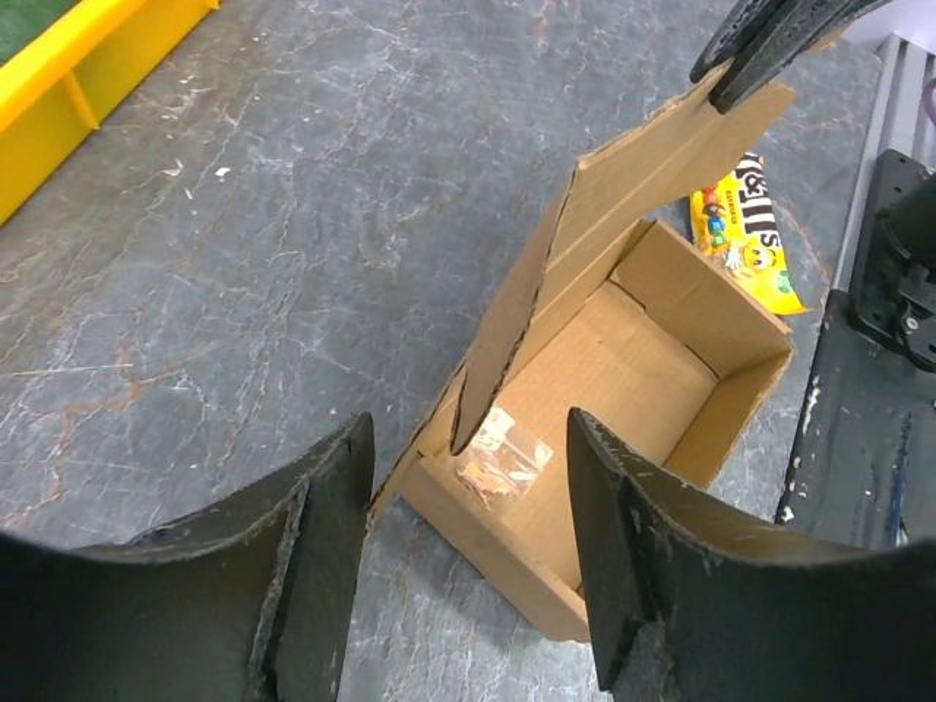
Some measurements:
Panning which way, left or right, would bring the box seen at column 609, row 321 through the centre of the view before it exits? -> Right.
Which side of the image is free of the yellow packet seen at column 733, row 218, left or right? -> Left.
